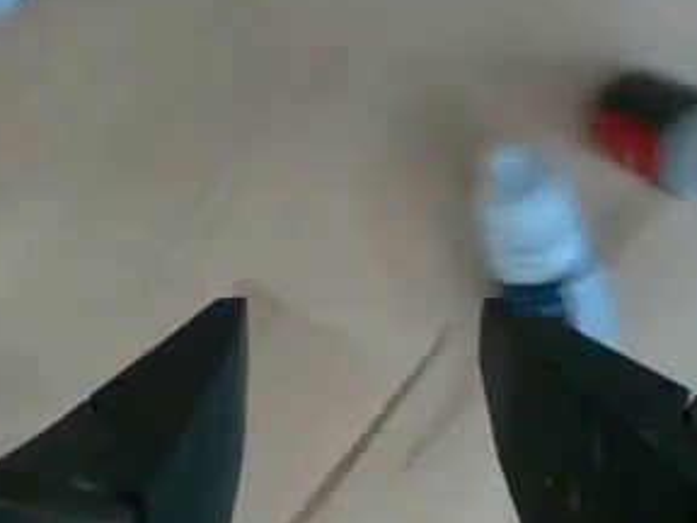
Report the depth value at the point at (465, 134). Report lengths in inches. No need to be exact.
6 inches or so.
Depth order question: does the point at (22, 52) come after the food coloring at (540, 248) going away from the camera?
nope
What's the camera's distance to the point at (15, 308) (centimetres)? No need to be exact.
Its depth is about 14 centimetres.
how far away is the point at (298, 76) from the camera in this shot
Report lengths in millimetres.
It's about 136 millimetres away.
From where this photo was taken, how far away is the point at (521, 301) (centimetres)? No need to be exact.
It's about 17 centimetres away.
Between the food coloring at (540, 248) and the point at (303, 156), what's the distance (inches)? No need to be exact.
Roughly 2 inches in a straight line.
